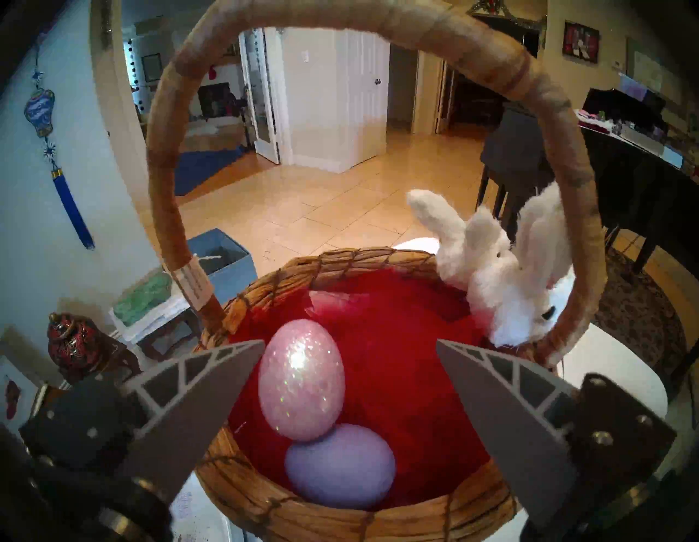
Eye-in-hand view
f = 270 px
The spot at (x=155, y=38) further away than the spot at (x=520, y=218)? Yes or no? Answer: Yes.
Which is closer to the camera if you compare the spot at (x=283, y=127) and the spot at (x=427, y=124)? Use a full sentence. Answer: Looking at the spot at (x=283, y=127) and the spot at (x=427, y=124), the camera sits closer to the spot at (x=283, y=127).
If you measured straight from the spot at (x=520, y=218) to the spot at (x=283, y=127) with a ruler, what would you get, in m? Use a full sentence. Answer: A straight line from the spot at (x=520, y=218) to the spot at (x=283, y=127) would be 3.46 m long.
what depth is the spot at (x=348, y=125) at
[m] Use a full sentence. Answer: Seen from the camera, the spot at (x=348, y=125) lies at a depth of 2.83 m.
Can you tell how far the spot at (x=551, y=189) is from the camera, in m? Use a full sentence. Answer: From the lens, the spot at (x=551, y=189) is about 0.10 m away.
